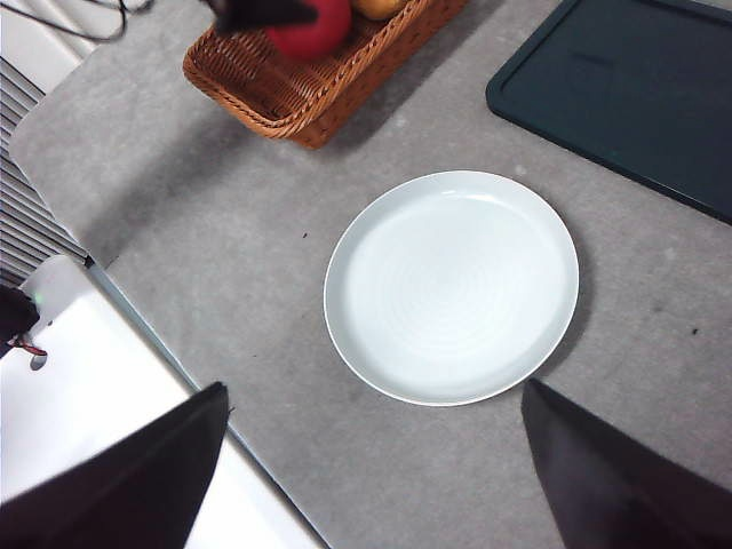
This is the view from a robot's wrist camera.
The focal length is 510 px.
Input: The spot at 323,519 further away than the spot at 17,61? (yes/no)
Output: No.
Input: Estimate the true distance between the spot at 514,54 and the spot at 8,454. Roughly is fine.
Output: About 58 centimetres.
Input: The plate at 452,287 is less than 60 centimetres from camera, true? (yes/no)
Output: Yes.
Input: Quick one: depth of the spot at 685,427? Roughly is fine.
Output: About 30 centimetres.
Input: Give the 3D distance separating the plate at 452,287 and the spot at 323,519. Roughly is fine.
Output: About 18 centimetres.
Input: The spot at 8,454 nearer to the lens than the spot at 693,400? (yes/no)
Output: No.
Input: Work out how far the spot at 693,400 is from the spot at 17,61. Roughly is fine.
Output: About 161 centimetres.
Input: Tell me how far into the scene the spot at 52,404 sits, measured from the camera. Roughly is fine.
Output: About 47 centimetres.
